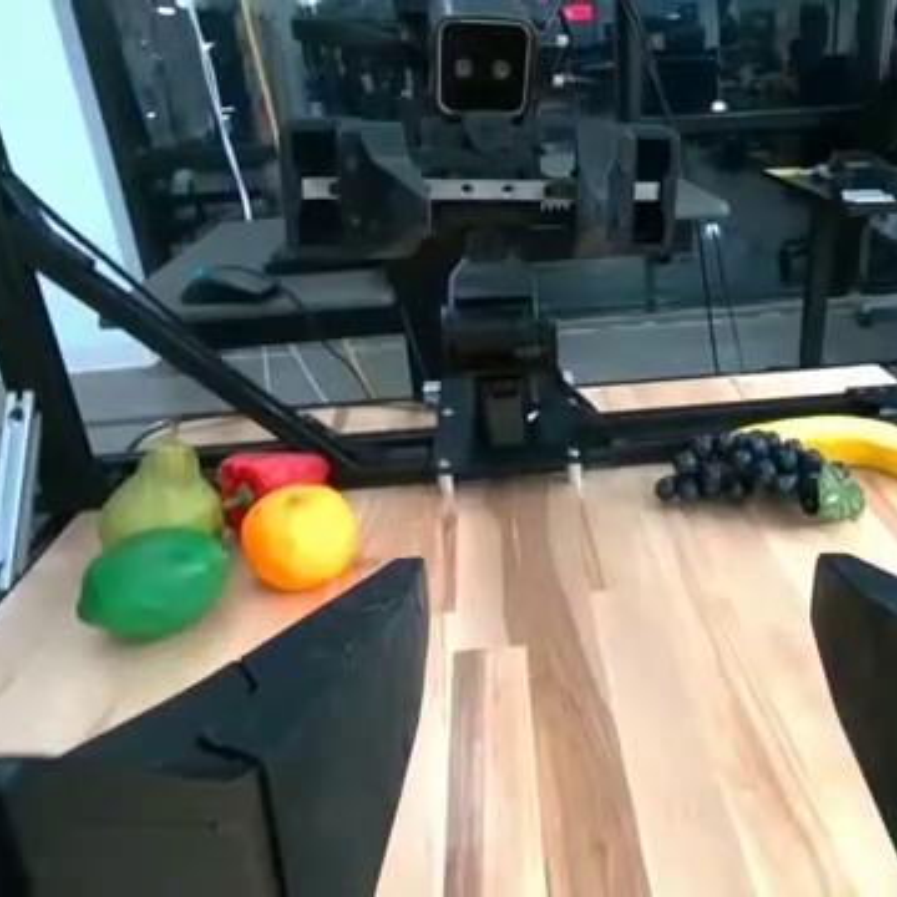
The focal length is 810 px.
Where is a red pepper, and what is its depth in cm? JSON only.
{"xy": [260, 472], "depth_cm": 58.4}
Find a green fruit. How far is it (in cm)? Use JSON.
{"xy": [155, 581], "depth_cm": 48.5}
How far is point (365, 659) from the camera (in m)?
0.08
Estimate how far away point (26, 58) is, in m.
2.88
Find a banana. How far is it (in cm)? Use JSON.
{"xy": [853, 439], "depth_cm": 65.3}
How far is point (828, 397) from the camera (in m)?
0.76
